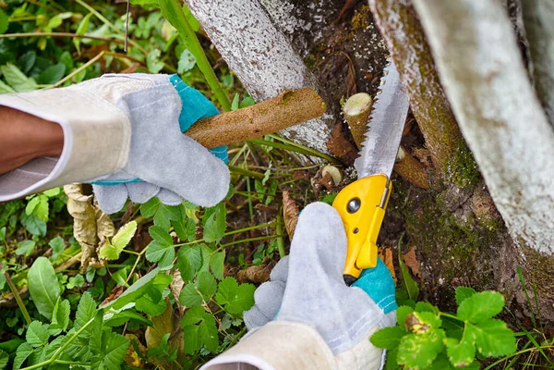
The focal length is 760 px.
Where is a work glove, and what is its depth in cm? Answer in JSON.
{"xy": [157, 157], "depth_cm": 80.8}
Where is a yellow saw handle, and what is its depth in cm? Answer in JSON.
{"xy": [363, 220], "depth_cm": 89.8}
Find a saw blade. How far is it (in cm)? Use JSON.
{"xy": [384, 128], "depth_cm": 91.7}
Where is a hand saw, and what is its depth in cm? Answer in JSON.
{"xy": [373, 176], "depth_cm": 91.3}
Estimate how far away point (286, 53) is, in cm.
95.2
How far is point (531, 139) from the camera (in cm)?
69.0
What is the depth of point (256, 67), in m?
0.951
